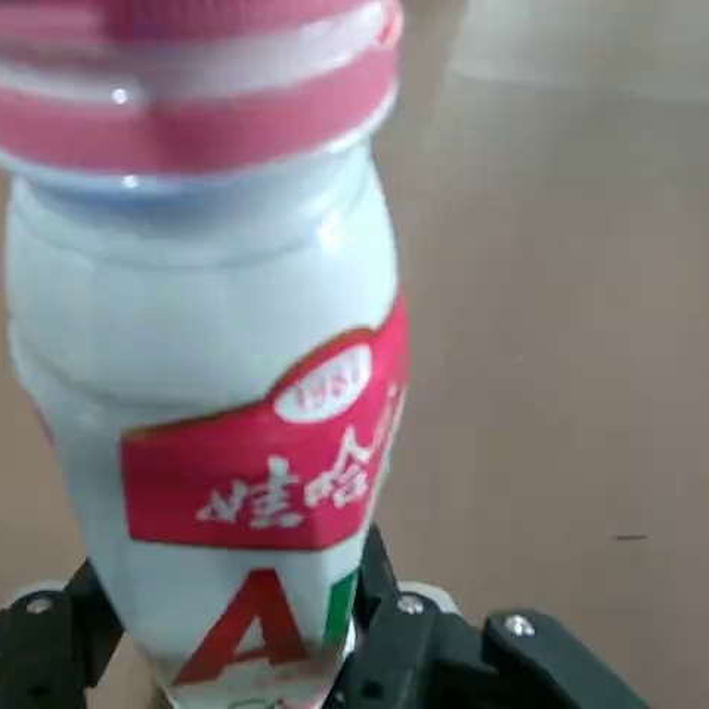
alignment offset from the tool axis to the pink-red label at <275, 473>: right 9 millimetres, then up 49 millimetres
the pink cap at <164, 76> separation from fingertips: 133 millimetres
